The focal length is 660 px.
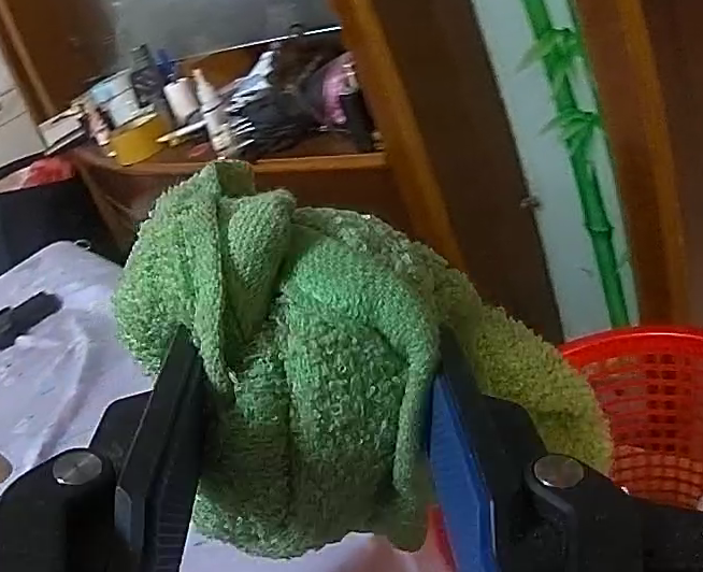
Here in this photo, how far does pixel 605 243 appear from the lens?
2.320 ft

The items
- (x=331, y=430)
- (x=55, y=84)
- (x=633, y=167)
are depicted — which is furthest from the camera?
(x=55, y=84)

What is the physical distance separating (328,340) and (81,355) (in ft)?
2.24

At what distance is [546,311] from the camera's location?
2.678 feet

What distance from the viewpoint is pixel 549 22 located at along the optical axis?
57.7cm

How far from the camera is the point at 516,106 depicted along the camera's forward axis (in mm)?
675

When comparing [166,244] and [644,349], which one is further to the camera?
[644,349]

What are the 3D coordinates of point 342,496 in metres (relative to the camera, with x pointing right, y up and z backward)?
(-0.001, -0.036, -0.109)

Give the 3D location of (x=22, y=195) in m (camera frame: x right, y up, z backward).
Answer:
(-0.830, 0.207, -1.510)

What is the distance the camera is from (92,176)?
143.6 centimetres

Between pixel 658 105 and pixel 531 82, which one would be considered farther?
pixel 531 82

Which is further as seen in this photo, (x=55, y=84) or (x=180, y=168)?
(x=55, y=84)

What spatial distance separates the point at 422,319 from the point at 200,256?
0.126 ft

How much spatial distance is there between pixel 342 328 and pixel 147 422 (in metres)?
0.04

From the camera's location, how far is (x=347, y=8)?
21.97 inches

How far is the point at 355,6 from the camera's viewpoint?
21.74 inches

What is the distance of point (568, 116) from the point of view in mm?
635

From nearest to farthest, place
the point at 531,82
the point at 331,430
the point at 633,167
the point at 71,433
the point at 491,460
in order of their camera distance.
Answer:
the point at 491,460
the point at 331,430
the point at 633,167
the point at 71,433
the point at 531,82

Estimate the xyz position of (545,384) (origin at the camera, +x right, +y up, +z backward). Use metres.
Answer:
(0.036, -0.019, -0.119)

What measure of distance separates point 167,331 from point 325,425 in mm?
32

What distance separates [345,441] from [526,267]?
2.287 feet

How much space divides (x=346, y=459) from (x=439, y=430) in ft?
0.06

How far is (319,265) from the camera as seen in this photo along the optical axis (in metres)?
0.11
